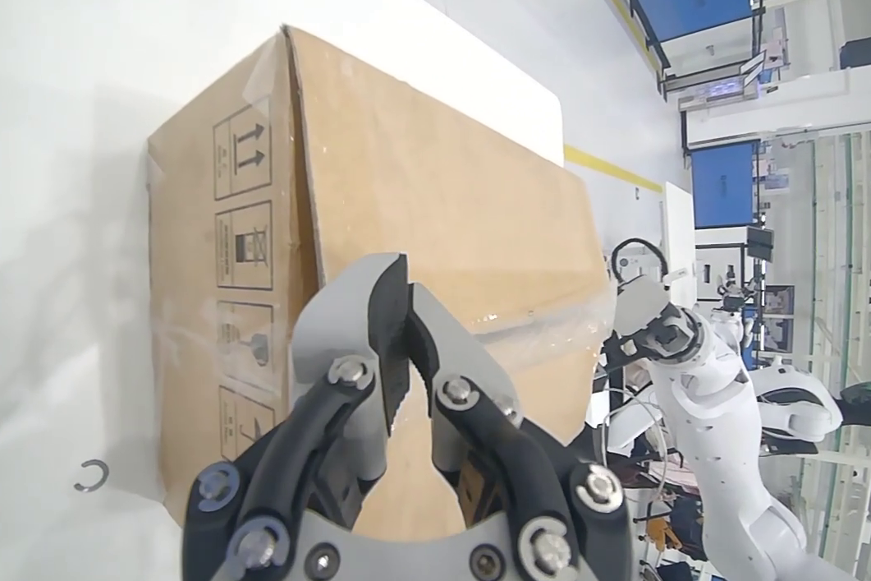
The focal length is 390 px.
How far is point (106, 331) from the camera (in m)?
0.23
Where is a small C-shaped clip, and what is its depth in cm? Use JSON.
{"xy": [105, 471], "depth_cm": 22.5}
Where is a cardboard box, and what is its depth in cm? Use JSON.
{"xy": [309, 160], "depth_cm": 13.5}
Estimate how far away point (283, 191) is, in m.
0.14
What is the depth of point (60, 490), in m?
0.21
